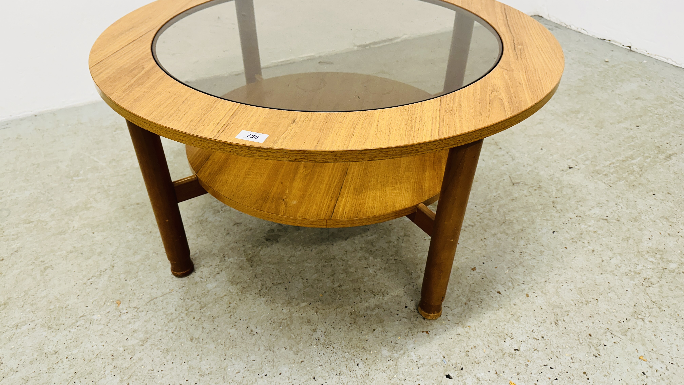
camera to the spot at pixel (307, 299) distance pls

4.5 feet

Give the depth of the lower circular shelf at (319, 187) relative to the camera.

4.2 feet

Is the distance from the camera to the table leg foot at (448, 226) smaller than the distance from the camera to the spot at pixel (388, 171)? True or false?

true

camera to the spot at pixel (444, 227) distance pls

3.8 feet

